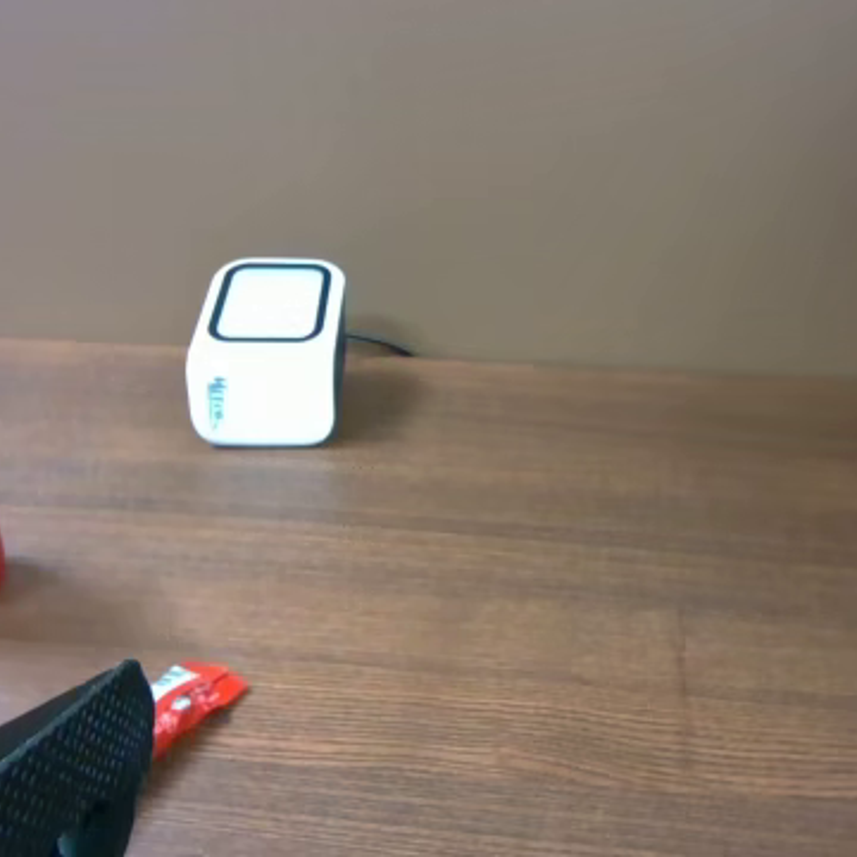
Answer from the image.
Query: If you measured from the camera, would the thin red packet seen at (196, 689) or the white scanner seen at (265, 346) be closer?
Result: The thin red packet sits closer.
